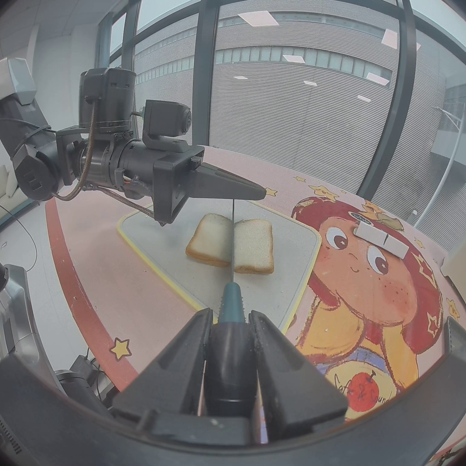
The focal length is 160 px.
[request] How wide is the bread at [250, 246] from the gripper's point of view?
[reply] 46mm or so.
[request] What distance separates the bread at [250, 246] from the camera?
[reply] 180mm or so.
